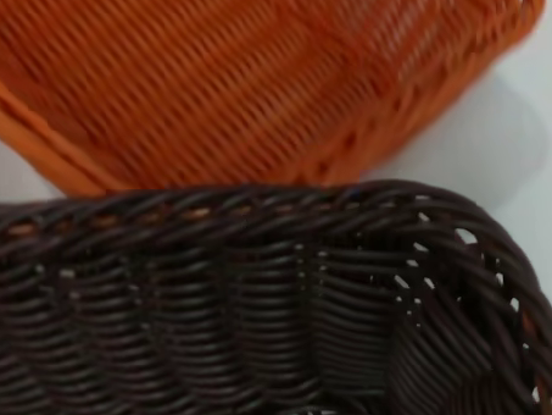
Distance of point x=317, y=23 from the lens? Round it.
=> Approx. 16 in.
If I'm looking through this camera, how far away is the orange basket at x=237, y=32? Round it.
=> Approx. 16 in.
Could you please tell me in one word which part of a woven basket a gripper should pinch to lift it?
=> Rim
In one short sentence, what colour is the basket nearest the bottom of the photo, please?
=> The basket nearest the bottom is dark brown.
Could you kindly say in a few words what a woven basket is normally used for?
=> Holding and carrying items
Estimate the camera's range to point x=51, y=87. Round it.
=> Approx. 15 in.
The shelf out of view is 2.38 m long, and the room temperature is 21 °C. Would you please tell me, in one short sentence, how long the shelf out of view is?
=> The shelf is 2.38 m long.
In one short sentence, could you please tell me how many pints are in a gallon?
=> There are 8 pints in a gallon.
